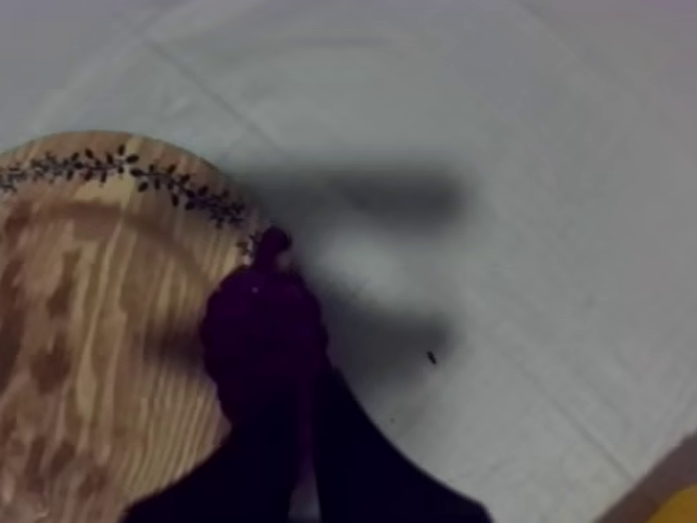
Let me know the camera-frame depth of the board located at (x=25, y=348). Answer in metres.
roughly 0.284 meters

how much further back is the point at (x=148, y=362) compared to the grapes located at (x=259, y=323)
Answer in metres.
roughly 0.042 meters

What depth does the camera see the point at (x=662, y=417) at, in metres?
roughly 0.312 meters

